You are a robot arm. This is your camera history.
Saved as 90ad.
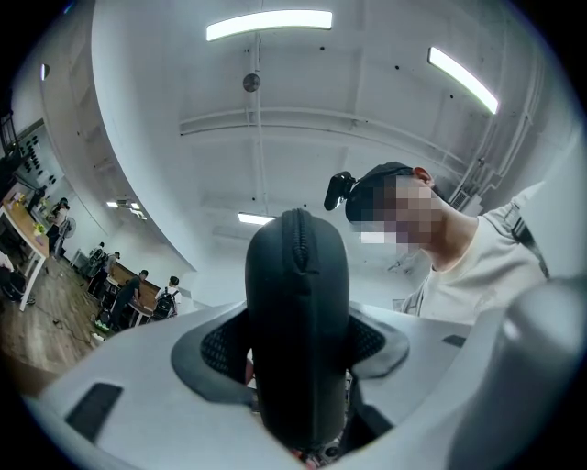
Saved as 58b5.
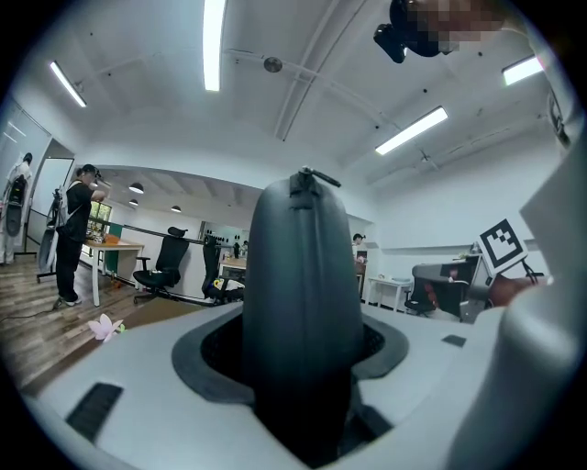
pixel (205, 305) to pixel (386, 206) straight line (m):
4.32
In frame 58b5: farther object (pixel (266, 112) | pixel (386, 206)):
pixel (386, 206)
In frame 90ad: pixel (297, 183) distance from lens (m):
2.39
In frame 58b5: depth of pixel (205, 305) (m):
1.79
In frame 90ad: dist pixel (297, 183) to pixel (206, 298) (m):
3.12
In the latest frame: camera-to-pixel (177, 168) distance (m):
1.93
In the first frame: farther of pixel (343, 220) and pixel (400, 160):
pixel (343, 220)
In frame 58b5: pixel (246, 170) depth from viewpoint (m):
2.35
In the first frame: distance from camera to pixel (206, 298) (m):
2.68
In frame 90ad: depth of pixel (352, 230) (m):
2.93
